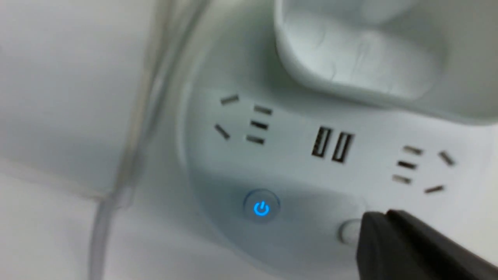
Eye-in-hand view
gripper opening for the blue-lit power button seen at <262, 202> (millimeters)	15
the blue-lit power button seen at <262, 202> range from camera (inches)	5.9
